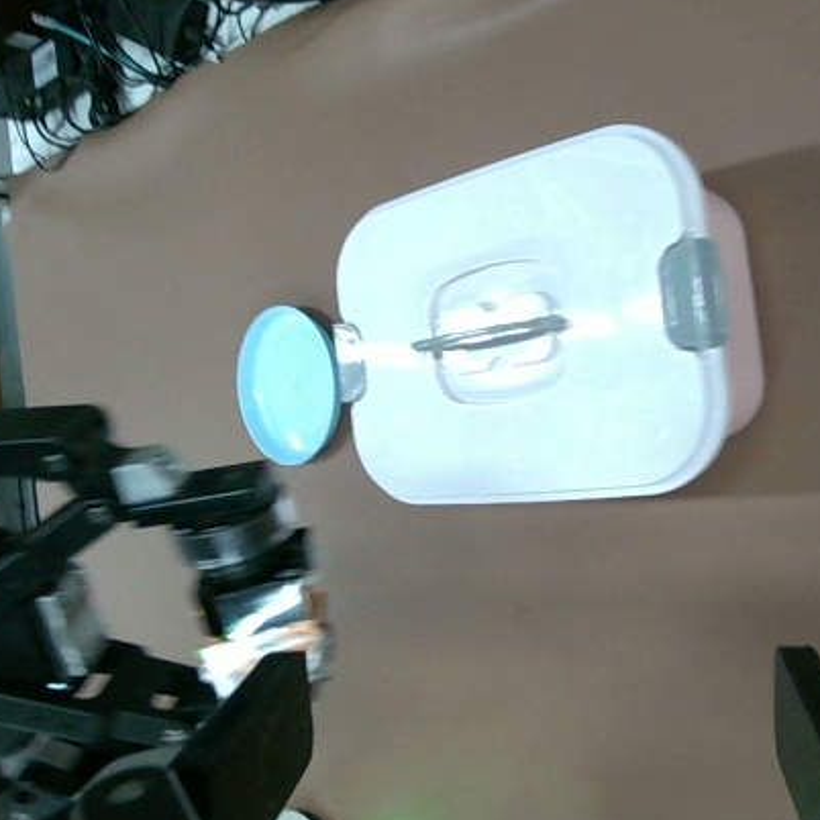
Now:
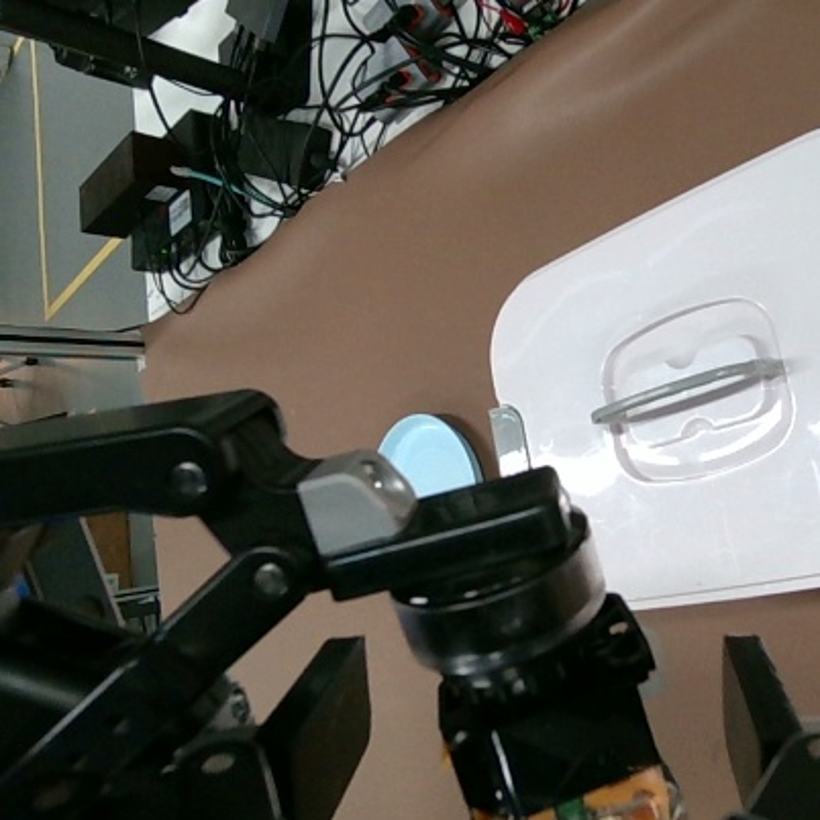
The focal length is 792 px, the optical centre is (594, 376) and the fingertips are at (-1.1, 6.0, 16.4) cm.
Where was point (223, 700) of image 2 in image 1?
[65, 573]
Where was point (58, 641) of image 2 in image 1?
out of view
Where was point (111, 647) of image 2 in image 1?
[0, 540]
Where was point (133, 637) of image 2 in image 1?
[14, 535]
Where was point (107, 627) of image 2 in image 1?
out of view
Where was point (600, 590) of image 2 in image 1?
[287, 526]
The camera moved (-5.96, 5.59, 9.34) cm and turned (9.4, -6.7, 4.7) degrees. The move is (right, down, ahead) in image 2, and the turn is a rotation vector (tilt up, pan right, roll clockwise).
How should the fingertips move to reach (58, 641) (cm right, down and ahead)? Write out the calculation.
Match in image 1: out of view, so can't triangulate
Depth ≈ 14.4 cm
Right of the camera ≈ -9.9 cm
Down from the camera ≈ 4.9 cm
Offset = (right, down, depth) - fingertips = (-9.9, 4.9, 14.4) - (-1.1, 6.0, 16.4) = (-8.8, -1.1, -2.0) cm
Is that point where the fingertips would close? no
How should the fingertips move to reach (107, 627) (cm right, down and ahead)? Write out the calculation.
Match in image 1: out of view, so can't triangulate
Depth ≈ 14.9 cm
Right of the camera ≈ -9.3 cm
Down from the camera ≈ 4.8 cm
Offset = (right, down, depth) - fingertips = (-9.3, 4.8, 14.9) - (-1.1, 6.0, 16.4) = (-8.2, -1.2, -1.5) cm
Is that point where the fingertips would close? no
